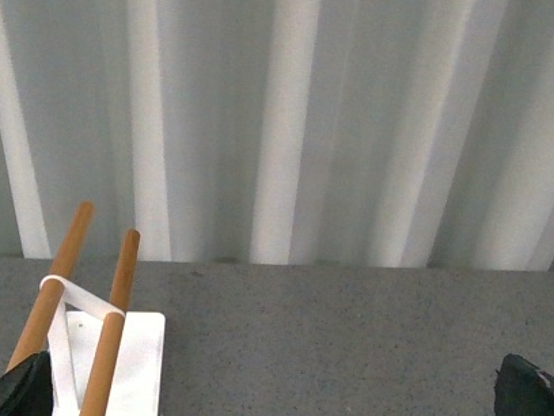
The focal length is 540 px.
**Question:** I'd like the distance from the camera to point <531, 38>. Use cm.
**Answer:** Around 60.8 centimeters.

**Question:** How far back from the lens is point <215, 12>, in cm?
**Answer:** About 55.5 centimeters.

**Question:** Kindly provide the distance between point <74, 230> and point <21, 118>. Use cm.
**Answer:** approx 19.6 centimeters

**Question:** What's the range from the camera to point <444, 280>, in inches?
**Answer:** I'd estimate 27.2 inches.

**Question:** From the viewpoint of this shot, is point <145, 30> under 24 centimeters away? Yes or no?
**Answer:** no

